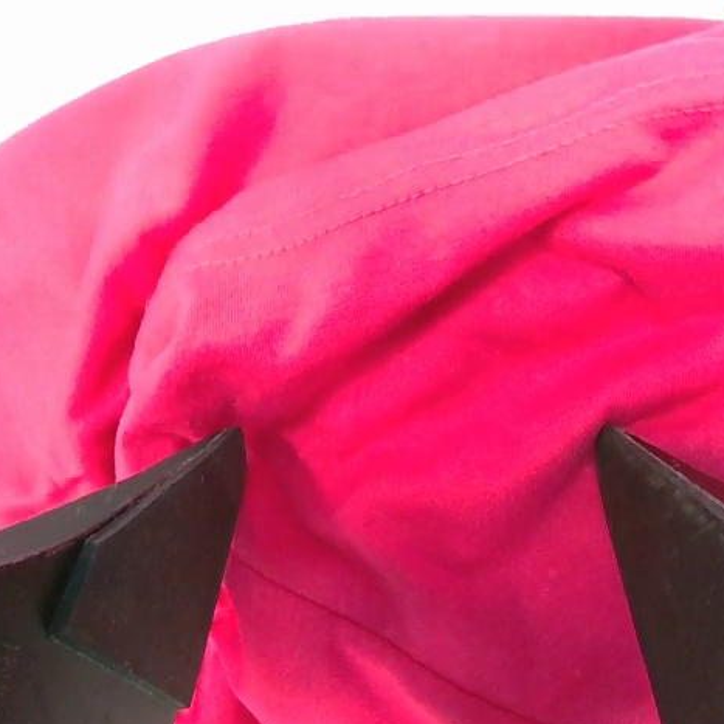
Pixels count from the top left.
how much distance between gripper fingers and the cloth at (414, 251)
In cm, please. 4.9
